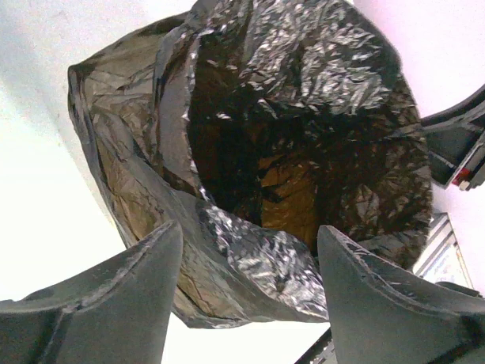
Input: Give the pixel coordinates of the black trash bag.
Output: (295, 103)
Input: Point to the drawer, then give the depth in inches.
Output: not in frame
